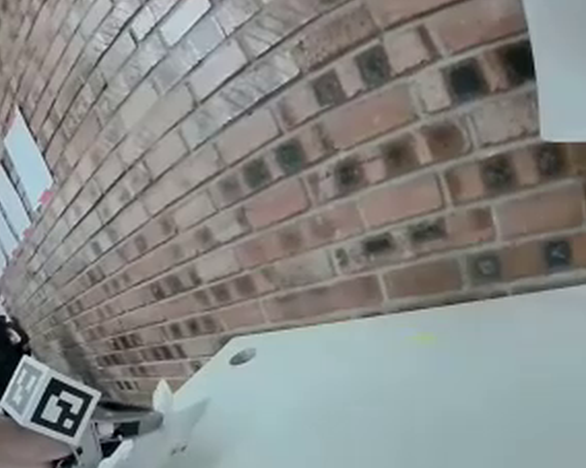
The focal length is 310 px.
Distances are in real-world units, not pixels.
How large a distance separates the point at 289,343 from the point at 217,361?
0.16m

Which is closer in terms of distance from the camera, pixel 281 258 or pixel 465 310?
pixel 465 310

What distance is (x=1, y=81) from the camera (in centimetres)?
77.9

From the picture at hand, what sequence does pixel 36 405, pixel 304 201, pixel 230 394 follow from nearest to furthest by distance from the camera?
pixel 36 405, pixel 230 394, pixel 304 201

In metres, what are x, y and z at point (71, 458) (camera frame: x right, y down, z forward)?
(-0.232, 0.227, 0.213)

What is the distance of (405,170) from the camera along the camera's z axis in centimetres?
44.7

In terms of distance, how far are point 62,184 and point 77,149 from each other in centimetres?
14.8

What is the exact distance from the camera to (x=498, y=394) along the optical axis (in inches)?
9.86

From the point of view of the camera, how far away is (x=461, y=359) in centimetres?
32.2

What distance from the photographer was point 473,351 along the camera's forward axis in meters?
0.33

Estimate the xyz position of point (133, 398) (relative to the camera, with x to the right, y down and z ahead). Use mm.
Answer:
(-641, 645, 1013)

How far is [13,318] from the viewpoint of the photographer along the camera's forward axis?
4.841 feet

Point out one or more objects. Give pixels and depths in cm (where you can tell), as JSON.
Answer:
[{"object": "tissue", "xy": [149, 436]}, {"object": "table", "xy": [494, 431], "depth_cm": 21.0}]

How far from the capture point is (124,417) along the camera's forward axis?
28.4 cm

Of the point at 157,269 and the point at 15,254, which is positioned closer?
the point at 157,269

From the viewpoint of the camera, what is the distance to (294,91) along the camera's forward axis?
0.48 metres

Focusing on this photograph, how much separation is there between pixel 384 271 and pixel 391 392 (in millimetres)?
218

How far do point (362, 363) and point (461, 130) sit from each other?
1.073 feet
